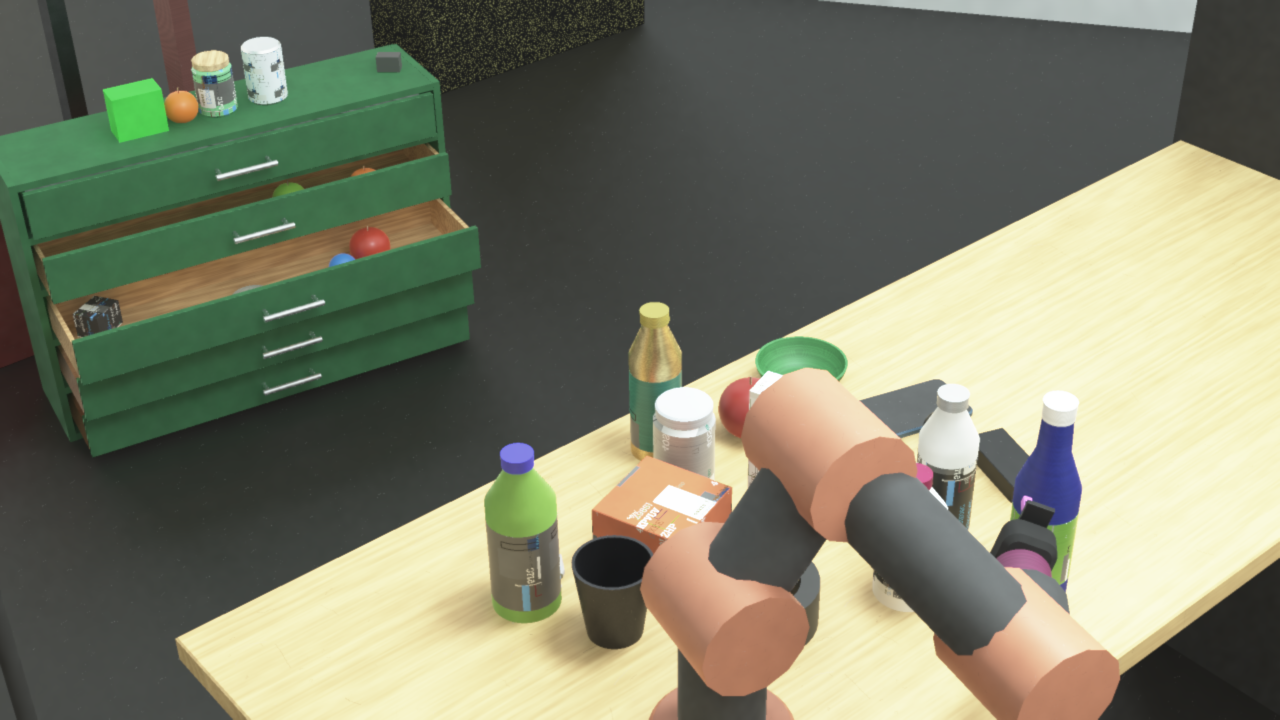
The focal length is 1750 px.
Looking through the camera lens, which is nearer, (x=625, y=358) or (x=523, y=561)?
(x=523, y=561)

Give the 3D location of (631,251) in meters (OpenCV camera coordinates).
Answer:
(-0.019, -0.243, 3.921)

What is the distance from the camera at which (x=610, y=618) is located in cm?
158.5

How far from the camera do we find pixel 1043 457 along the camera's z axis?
61.18 inches

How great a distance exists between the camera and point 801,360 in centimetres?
198.9

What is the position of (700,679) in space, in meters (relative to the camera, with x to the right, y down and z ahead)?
(0.049, 0.258, 1.410)

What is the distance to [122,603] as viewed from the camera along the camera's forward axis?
2.966 metres

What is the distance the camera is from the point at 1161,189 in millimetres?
2332

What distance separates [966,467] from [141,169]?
1.958 m

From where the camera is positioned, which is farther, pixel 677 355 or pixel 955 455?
pixel 677 355

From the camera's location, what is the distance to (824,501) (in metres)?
1.321

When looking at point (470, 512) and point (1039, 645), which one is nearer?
point (1039, 645)

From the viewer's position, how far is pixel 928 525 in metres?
1.328

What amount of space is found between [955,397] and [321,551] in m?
1.691

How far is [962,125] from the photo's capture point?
441.8 centimetres

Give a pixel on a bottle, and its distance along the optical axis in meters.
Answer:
(951, 450), 1.656 meters

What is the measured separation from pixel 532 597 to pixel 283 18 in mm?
3757

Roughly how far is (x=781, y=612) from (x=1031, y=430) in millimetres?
622
